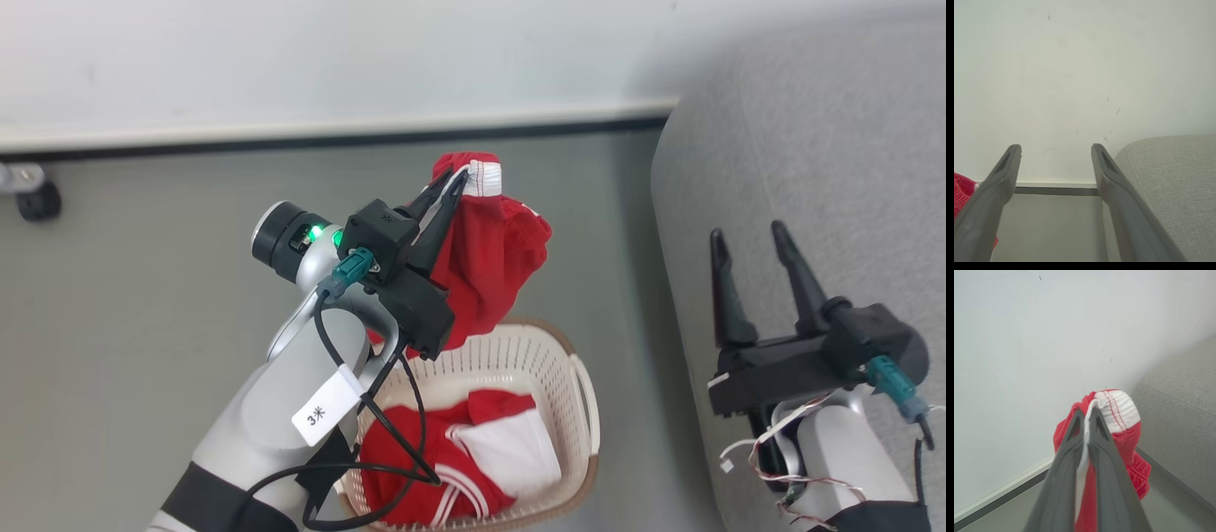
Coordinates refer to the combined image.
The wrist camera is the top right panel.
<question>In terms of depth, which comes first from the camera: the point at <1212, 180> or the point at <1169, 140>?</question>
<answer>The point at <1212, 180>.</answer>
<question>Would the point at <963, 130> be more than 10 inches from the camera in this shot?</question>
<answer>Yes.</answer>
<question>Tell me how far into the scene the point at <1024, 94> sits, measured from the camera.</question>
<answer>19.5 inches.</answer>
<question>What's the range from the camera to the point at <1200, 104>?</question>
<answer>20.1 inches.</answer>
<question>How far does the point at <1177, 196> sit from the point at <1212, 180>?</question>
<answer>2.3 inches.</answer>
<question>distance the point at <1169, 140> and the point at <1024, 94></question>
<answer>15.1 inches.</answer>
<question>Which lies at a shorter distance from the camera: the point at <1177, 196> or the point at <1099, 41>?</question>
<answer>The point at <1177, 196>.</answer>
